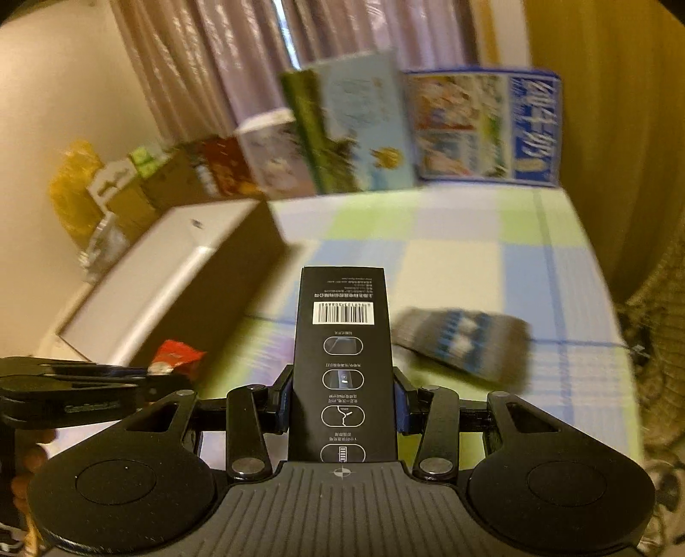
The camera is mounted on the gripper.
In this picture, how far from the camera is the spot at pixel (179, 88)?
A. 56 centimetres
B. 89 centimetres
C. 140 centimetres
C
How far away does the spot at pixel (241, 199) sit from the point where this was shot?
A. 49 centimetres
B. 97 centimetres
A
Pick the farther one: the spot at pixel (219, 337) or the spot at pixel (515, 148).
A. the spot at pixel (515, 148)
B. the spot at pixel (219, 337)
A
Compute the depth of the spot at pixel (411, 51) in camera coordinates.
A. 40 centimetres
B. 25 centimetres
C. 106 centimetres
D. 65 centimetres
C
What's the depth to the spot at pixel (504, 186)?
A. 131 centimetres
B. 84 centimetres
C. 54 centimetres
D. 206 centimetres
C
How far away does the spot at pixel (457, 318) sit from the point where this was shot?
A. 16 centimetres
B. 32 centimetres
C. 8 centimetres
B
